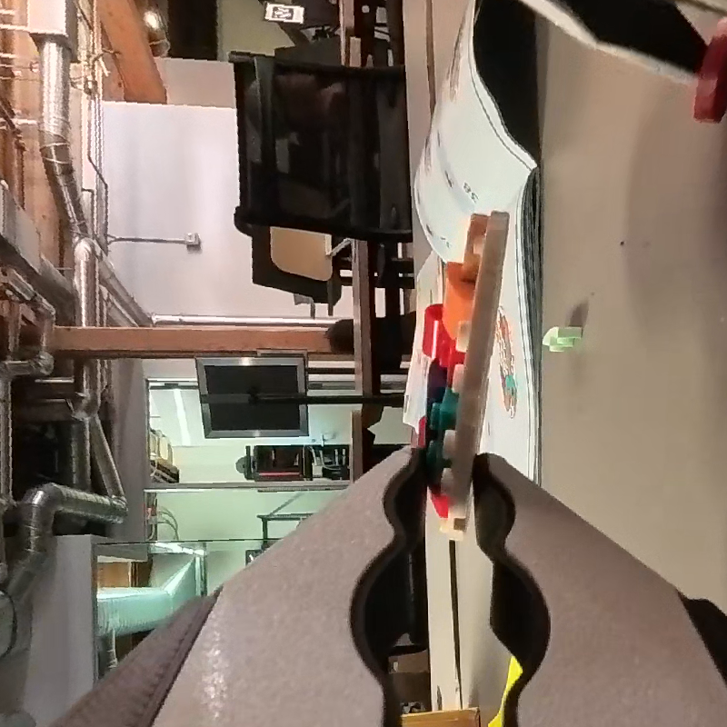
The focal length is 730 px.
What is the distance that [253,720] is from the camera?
73mm

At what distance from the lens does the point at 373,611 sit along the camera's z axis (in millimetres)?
91

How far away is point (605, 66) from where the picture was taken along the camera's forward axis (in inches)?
8.56

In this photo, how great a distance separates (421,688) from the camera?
3.26 meters
